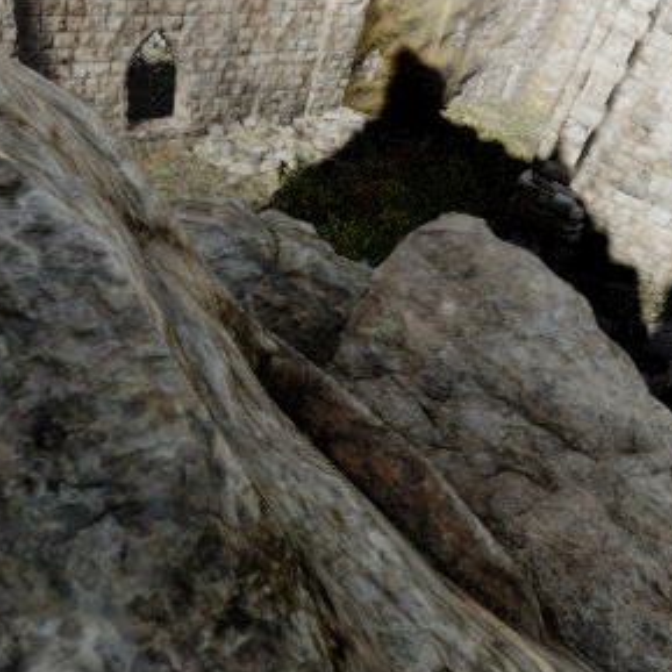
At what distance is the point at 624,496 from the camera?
394 centimetres

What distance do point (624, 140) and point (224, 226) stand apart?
633 inches

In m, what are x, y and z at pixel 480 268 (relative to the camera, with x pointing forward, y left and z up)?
(5.42, -1.09, 0.49)

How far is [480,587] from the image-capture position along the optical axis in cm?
299

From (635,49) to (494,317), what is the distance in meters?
16.5

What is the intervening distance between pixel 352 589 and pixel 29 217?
1.08m

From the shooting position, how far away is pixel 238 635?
129cm

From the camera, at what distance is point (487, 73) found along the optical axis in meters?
28.6

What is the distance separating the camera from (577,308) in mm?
5205

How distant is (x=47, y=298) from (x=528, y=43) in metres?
30.1

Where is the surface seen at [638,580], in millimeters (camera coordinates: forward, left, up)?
(3537, -1510, -1213)

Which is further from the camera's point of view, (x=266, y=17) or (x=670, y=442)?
(x=266, y=17)

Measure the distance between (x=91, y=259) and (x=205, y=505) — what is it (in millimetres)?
555

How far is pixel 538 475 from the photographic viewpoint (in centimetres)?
392

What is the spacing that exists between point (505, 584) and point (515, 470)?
989 millimetres

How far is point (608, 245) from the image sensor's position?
2197 cm

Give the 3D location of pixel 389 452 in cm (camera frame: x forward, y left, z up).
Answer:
(320, -25, -50)

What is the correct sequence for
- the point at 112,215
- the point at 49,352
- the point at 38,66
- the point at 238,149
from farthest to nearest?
1. the point at 238,149
2. the point at 38,66
3. the point at 112,215
4. the point at 49,352

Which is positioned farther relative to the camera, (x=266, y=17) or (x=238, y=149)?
(x=238, y=149)

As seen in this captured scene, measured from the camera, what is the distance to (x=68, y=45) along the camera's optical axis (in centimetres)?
1927

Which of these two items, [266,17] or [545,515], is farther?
[266,17]

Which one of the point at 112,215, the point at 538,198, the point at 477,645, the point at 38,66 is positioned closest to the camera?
the point at 477,645

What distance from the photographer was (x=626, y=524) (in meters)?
3.81
